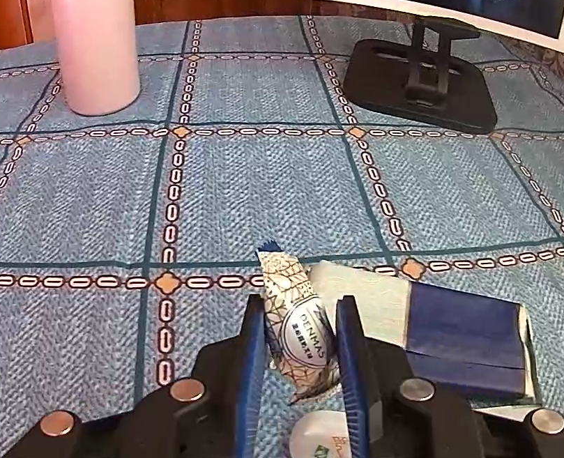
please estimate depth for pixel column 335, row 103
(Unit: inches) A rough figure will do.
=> 13 in.
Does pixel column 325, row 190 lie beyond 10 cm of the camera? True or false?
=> True.
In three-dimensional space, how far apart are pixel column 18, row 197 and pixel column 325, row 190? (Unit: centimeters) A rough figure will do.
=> 19 cm.
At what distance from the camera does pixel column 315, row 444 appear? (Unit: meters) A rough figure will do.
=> 0.14 m.
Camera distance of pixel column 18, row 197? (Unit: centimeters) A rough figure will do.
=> 23 cm.
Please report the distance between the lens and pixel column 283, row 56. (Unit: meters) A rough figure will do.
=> 0.38 m.
